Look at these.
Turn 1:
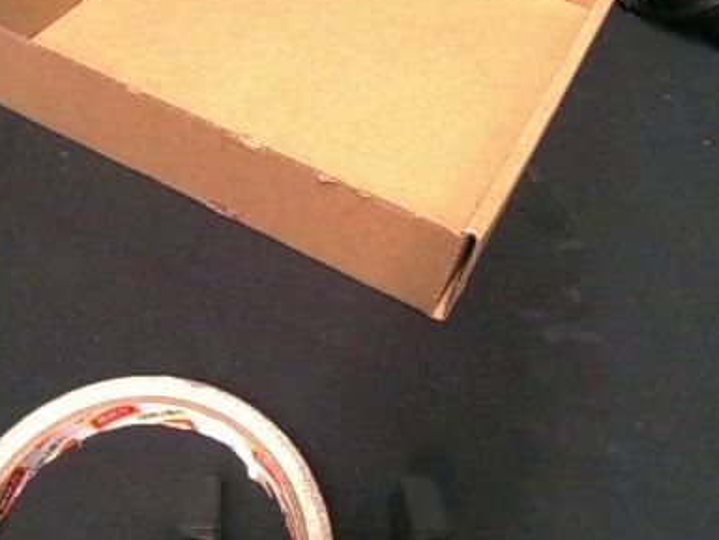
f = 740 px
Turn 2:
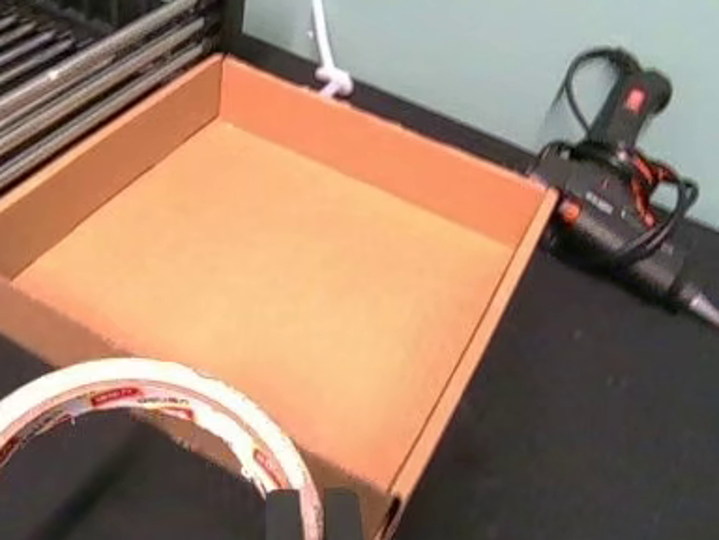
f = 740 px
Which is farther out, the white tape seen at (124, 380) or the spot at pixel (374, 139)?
spot at pixel (374, 139)
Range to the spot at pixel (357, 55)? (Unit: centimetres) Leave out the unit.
49.3
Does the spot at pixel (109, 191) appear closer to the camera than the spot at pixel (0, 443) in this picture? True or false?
False
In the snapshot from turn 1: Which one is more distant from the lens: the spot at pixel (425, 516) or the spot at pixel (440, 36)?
spot at pixel (440, 36)
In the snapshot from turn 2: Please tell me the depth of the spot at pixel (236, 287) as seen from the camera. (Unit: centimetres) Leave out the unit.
33.3
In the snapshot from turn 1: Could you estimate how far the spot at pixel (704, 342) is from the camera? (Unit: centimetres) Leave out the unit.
23.7
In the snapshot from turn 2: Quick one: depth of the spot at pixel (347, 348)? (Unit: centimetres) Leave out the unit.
32.1
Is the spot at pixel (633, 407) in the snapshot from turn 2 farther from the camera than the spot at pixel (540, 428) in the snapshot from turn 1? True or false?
True
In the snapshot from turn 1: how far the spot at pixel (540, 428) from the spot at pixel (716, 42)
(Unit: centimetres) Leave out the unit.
21.9
